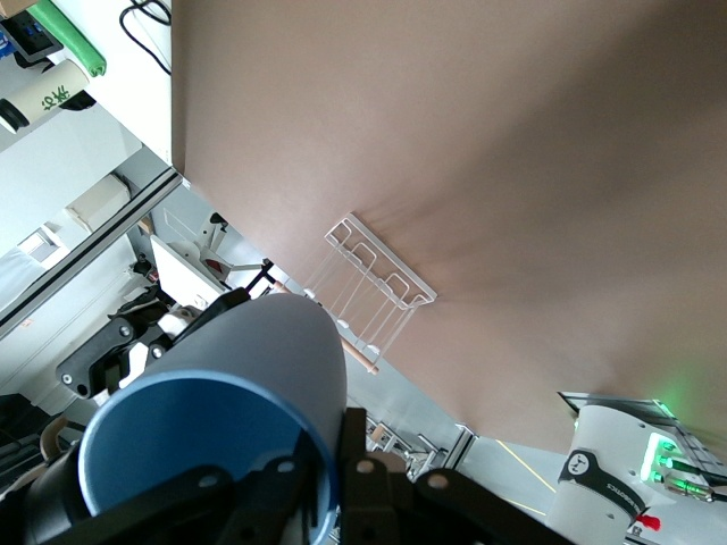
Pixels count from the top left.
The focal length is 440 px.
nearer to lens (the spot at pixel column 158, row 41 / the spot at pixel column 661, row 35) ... The spot at pixel column 661, row 35.
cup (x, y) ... column 227, row 375
